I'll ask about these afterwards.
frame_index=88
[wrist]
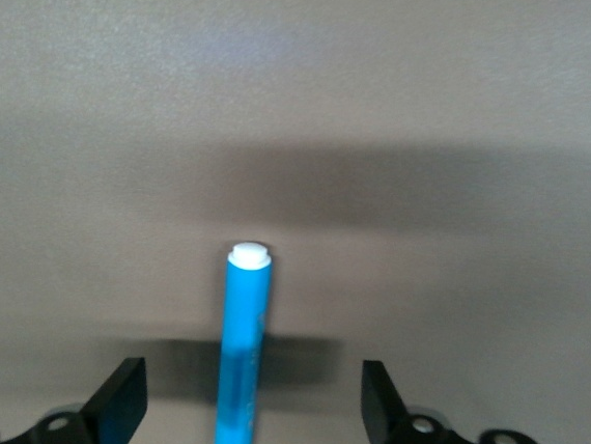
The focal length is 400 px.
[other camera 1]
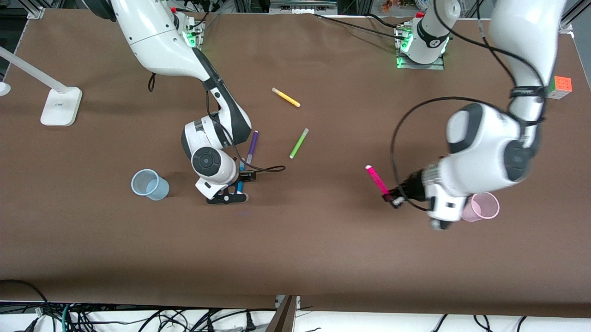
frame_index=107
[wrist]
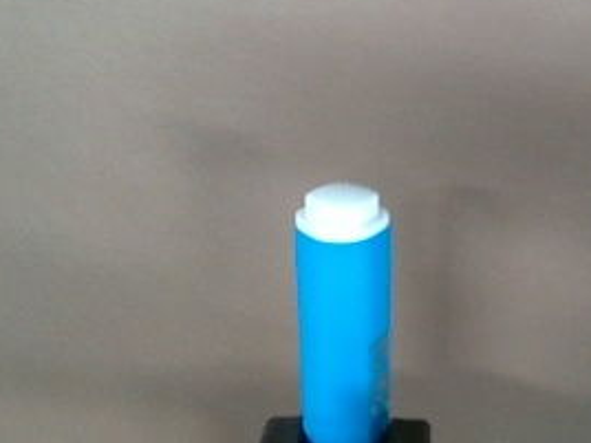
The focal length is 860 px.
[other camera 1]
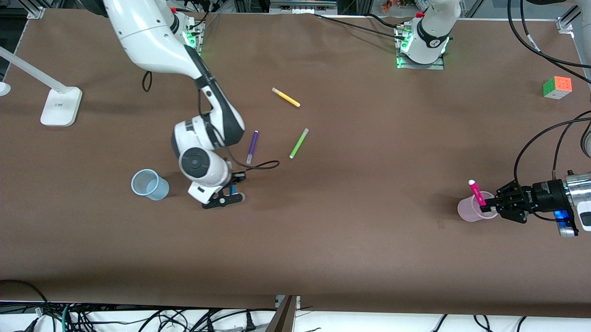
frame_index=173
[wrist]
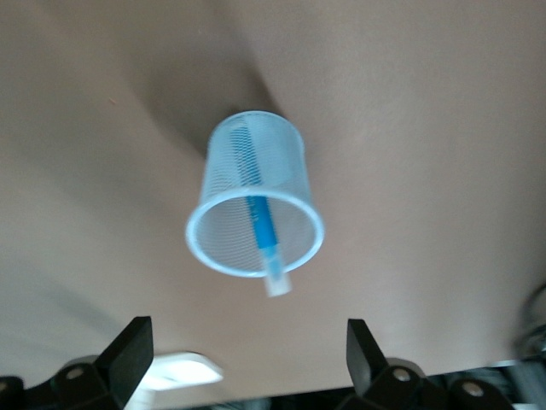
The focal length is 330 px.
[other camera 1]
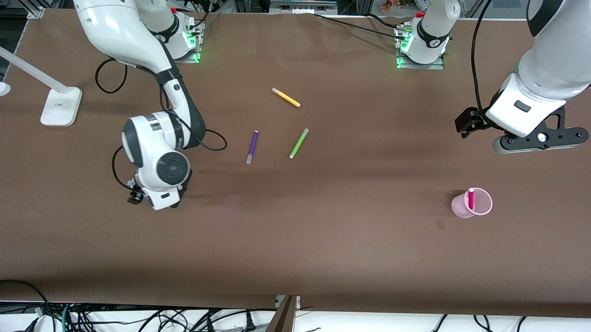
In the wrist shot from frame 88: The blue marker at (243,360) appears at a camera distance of 149 mm.
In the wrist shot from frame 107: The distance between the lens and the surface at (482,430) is 197 mm.
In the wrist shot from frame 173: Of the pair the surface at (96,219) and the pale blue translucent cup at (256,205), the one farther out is the surface at (96,219).
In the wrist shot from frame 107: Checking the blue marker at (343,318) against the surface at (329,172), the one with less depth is the blue marker at (343,318).
